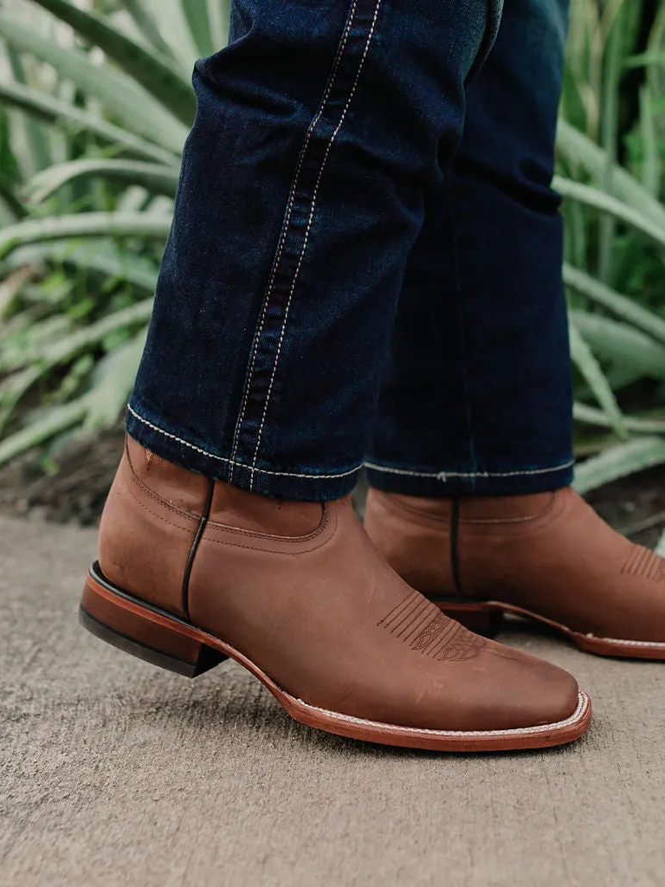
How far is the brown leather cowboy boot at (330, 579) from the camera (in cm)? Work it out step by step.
Edge pixels: (99, 537), (589, 701)
Actual size ≈ 34.3 cm
Size in the image = √((589 − 99)² + (701 − 537)²) = 517 px
Focal length ≈ 910 px
Depth = focal length × actual size / size in the image = 910 × 34.3 / 517 = 60.4 cm
